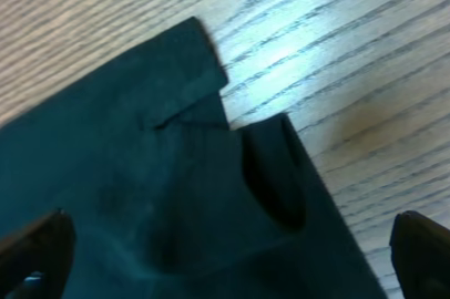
How far should the end effector advance along its axis to be level with the fabric at (194, 198) (millimeters)? Format: JSON
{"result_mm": 61}
In order to align with the fabric at (194, 198), should the arm translate left or right? Format: JSON
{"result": "left"}
